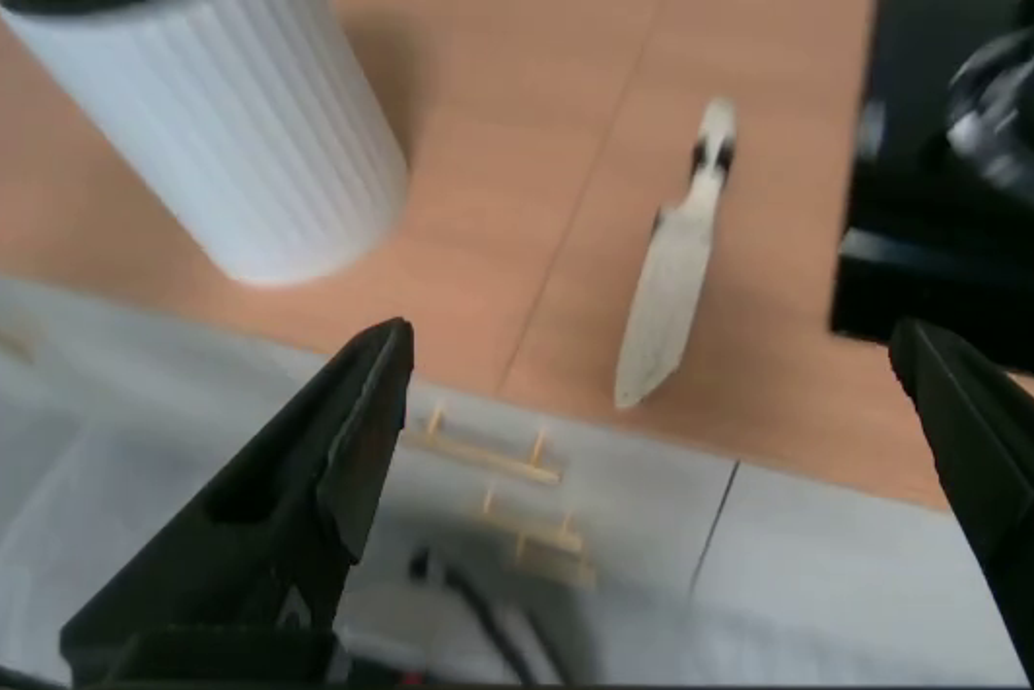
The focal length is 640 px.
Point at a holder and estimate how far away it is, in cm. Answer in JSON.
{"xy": [224, 117], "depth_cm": 32.6}
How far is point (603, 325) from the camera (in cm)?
42.5
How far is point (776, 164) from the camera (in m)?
0.492
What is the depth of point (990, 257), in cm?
43.9
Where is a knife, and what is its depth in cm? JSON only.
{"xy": [679, 273], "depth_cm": 42.9}
